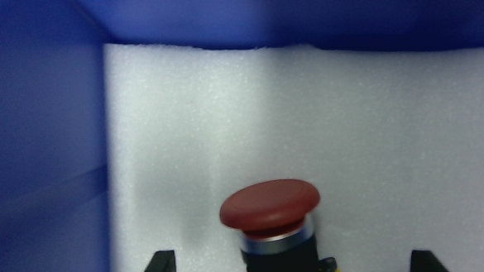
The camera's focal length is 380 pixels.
Question: how far r the fingers from the red round-topped button
Use meters. No need to be exact.
Answer: 0.03 m

